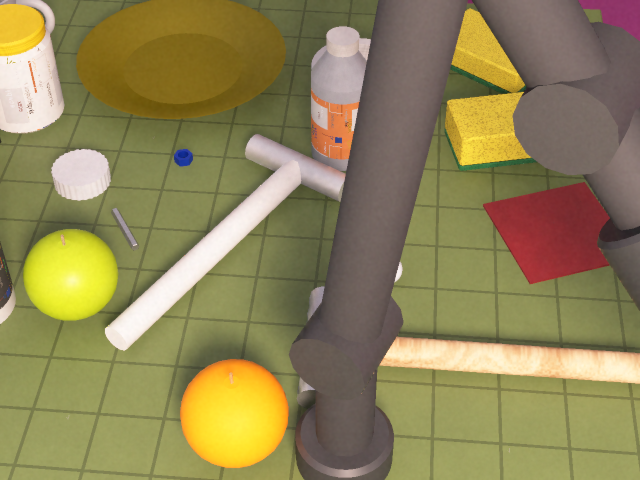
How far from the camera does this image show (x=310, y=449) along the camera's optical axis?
2.683ft

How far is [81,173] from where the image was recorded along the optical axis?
1060 mm

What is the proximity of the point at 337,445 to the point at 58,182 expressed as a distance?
16.27 inches

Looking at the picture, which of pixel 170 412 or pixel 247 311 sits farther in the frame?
pixel 247 311

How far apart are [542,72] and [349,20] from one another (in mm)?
749

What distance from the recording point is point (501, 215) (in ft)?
3.415

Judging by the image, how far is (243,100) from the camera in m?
1.134

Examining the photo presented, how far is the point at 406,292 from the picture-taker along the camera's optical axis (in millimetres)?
975

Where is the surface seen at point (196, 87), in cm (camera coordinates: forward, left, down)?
(117.8, 13.1, -16.2)

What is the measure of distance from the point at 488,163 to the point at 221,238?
11.07 inches

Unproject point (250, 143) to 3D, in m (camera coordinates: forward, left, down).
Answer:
(1.082, 0.068, -0.094)

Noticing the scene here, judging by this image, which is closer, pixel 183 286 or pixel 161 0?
pixel 183 286

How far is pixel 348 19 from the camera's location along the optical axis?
1.275 metres

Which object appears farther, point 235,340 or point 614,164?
point 235,340

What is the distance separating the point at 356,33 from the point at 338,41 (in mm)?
21

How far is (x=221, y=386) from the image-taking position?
809mm

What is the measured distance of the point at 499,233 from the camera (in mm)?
1027
